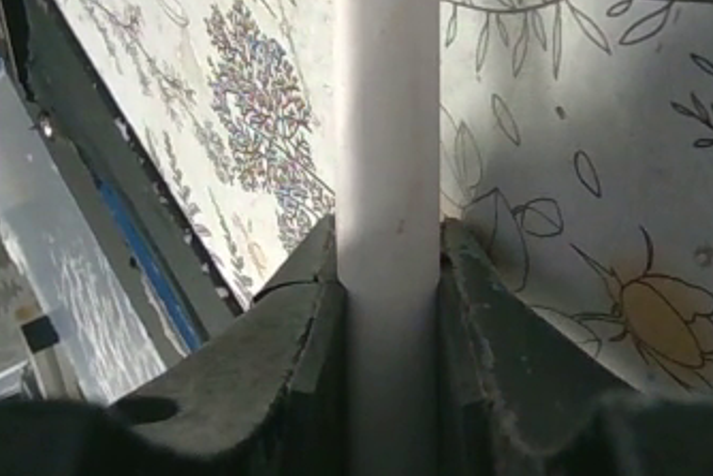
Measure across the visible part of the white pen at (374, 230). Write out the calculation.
Actual span ≈ 1.2 cm
Endpoints: (333, 231), (438, 230)
Apparent span = sqrt((438 - 333)^2 + (231 - 230)^2) = 105 px
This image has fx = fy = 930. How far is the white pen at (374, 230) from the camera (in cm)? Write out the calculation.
Depth = focal length * actual span / apparent span = 930 * 1.2 / 105 = 10.6 cm
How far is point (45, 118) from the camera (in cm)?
41.2
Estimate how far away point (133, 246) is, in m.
0.358
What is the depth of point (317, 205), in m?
0.197
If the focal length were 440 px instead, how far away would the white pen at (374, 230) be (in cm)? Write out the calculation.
Depth = focal length * actual span / apparent span = 440 * 1.2 / 105 = 5.0 cm
